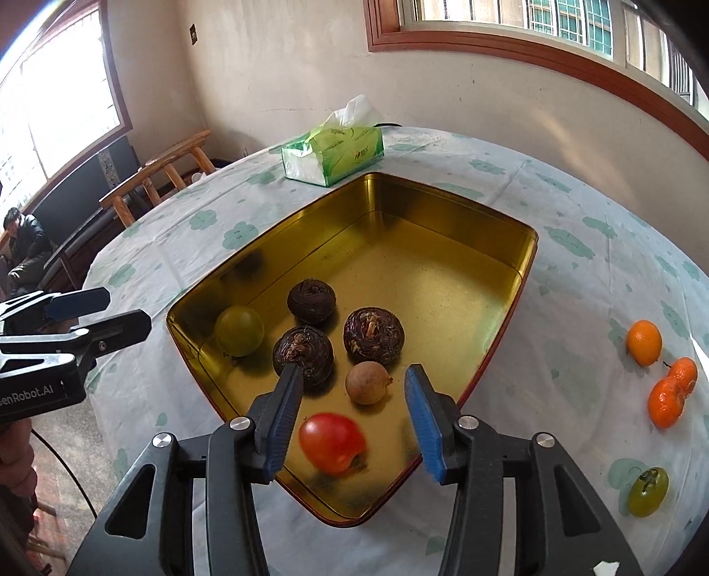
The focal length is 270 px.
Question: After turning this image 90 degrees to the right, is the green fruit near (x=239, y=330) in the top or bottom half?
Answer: top

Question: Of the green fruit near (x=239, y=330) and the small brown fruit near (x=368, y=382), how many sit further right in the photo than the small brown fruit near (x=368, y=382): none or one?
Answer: none

